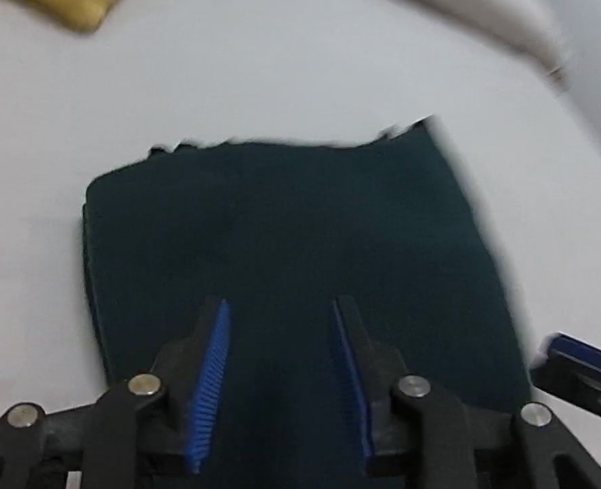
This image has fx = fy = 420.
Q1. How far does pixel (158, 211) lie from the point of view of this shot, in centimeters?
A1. 17.1

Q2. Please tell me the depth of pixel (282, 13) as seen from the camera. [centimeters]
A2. 35.2

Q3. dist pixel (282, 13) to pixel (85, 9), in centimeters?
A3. 19.0

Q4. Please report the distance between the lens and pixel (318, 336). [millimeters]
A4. 161

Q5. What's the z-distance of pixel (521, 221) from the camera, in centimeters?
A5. 32.0

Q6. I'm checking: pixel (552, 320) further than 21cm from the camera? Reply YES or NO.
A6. YES

